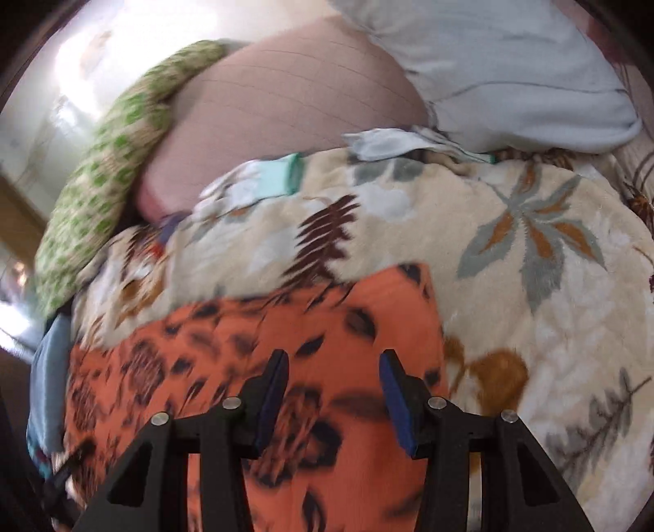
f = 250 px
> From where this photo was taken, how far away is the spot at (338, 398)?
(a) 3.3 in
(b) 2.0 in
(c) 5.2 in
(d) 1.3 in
c
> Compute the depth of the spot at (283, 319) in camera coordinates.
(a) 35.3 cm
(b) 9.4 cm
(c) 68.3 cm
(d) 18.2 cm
d
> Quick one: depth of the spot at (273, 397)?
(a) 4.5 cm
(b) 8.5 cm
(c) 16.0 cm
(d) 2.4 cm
b
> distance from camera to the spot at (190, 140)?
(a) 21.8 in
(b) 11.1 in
b
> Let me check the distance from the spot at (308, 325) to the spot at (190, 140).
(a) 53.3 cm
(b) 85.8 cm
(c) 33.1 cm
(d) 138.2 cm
c
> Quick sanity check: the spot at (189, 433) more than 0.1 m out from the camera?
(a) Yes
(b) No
b
